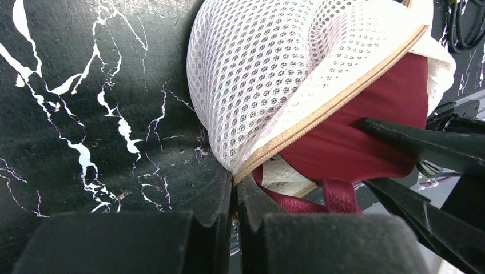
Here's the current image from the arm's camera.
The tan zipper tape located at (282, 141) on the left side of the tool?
No
